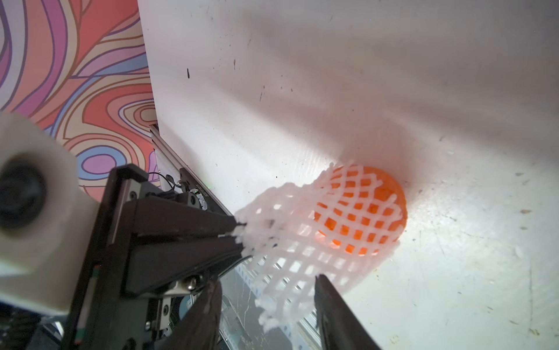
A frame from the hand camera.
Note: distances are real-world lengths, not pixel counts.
the spot at (293, 332) to the spot at (479, 231) dist: 30.2cm
measured depth of the spot at (371, 31): 13.4cm
nearer the camera, the spot at (479, 231) or the spot at (373, 307): the spot at (479, 231)
